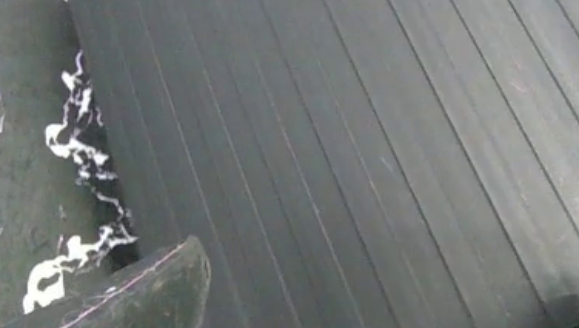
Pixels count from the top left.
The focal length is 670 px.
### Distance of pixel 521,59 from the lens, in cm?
17.6 centimetres.

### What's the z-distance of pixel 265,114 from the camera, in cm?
19.1 centimetres.

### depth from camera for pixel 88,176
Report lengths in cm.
35.0 centimetres.

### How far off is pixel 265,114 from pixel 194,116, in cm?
2.1 centimetres.

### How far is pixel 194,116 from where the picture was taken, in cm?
19.7 centimetres.

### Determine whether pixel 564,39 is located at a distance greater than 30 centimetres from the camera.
No.

